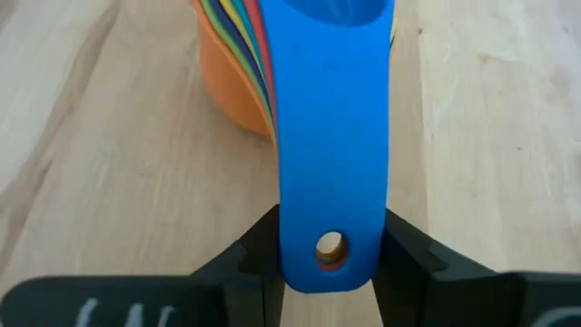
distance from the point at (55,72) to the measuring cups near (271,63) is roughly 13.8 cm
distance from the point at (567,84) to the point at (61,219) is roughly 32.8 cm
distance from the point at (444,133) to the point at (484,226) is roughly 5.8 cm
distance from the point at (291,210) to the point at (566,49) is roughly 28.3 cm
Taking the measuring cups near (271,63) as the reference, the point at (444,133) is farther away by 10.9 cm.
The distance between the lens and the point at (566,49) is 22.9 cm.
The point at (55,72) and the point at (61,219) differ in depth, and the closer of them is the point at (61,219).
